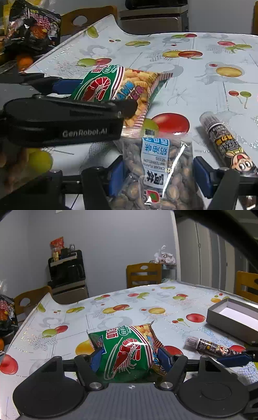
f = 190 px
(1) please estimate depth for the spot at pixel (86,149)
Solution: 23.0 cm or so.
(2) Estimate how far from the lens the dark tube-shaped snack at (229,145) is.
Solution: Approximately 16.9 cm.
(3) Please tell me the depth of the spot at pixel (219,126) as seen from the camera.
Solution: Looks like 19.1 cm.
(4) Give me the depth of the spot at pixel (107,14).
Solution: Approximately 74.0 cm.
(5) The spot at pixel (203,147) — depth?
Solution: 19.8 cm from the camera.
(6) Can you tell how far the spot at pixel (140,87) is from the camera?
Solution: Roughly 22.7 cm from the viewpoint.
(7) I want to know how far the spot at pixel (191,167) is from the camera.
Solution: 11.7 cm or so.
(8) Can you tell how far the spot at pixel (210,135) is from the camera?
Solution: It's about 19.2 cm away.
